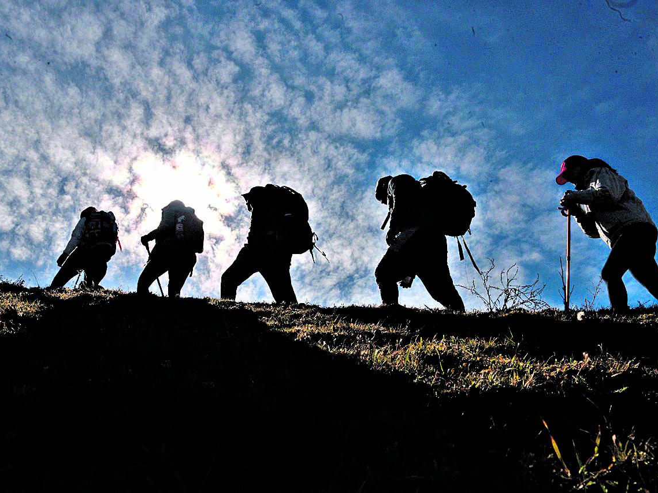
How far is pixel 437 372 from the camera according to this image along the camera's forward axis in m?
2.92

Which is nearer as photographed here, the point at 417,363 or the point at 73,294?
the point at 417,363

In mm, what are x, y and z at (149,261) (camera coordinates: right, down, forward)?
(-4053, 350, 8967)

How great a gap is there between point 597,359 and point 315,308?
4.03 meters

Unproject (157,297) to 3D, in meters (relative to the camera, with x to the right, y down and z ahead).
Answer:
(-2.71, 0.81, 6.26)

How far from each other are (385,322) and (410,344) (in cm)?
162

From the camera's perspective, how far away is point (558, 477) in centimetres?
172

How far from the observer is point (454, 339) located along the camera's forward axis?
4127mm

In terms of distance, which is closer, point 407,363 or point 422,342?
point 407,363

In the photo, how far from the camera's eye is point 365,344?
3.86m

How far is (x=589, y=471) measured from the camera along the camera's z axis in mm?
1771

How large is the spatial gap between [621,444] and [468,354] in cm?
156

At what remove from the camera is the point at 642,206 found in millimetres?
6129

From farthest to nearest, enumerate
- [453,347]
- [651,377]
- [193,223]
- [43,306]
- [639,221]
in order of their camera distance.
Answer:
[193,223] > [639,221] > [43,306] > [453,347] > [651,377]

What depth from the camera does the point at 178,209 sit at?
968 cm

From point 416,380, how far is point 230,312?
3.36 metres

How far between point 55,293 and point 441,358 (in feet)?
20.8

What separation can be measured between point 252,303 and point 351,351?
374 centimetres

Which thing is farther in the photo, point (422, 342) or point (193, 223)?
point (193, 223)

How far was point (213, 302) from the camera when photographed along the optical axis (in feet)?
21.6

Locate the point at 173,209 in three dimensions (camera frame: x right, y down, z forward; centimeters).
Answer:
(-378, -89, 960)

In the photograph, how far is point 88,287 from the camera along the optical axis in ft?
29.6

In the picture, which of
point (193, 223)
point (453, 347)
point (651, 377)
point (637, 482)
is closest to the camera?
point (637, 482)
